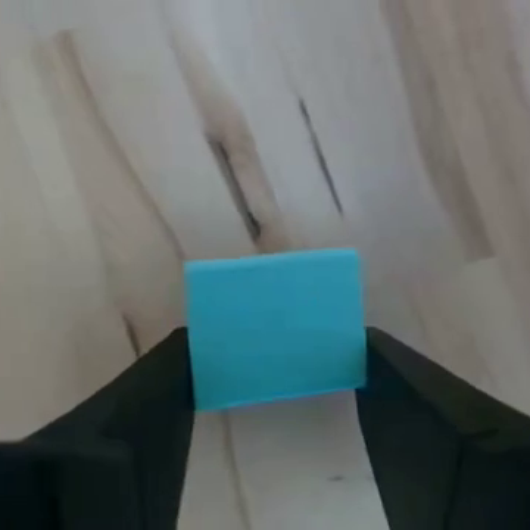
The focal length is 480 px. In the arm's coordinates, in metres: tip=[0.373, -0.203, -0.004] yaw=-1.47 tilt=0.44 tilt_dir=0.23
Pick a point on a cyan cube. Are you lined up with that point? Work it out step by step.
Cyan cube: pixel (274, 327)
Where the gripper would land: (265, 348)
Error right in the image ≈ 0.001 m
Error up in the image ≈ 0.005 m
Image right, in the arm's axes = (cos(yaw), sin(yaw)) = (cos(-1.47), sin(-1.47)) = (0.101, -0.995)
Image up, in the arm's axes = (-sin(yaw), cos(yaw)) = (0.995, 0.101)
Move = error right * image right + error up * image up = 0.001 * (0.101, -0.995) + 0.005 * (0.995, 0.101) = (0.005, 0.000) m
Goal = tip + move = (0.373, -0.203) + (0.005, 0.000) = (0.378, -0.203) m
Distance to move = sqrt(0.005^2 + 0.000^2) = 0.005 m
Lined up (within 0.02 m)? 0.005 < 0.02, so yes
